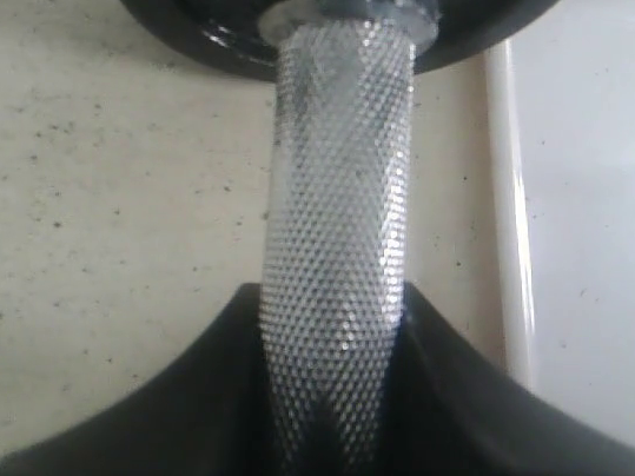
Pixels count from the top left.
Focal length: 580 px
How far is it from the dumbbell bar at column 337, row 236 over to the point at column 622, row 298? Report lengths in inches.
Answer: They're about 6.7 in apart.
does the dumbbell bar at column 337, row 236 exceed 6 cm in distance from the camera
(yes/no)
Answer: Yes.
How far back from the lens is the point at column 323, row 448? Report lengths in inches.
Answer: Maybe 3.5 in.
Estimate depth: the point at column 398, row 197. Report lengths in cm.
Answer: The depth is 9.4 cm.
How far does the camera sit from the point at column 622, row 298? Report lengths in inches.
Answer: That's 8.5 in.
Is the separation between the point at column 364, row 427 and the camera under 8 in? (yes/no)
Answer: Yes.
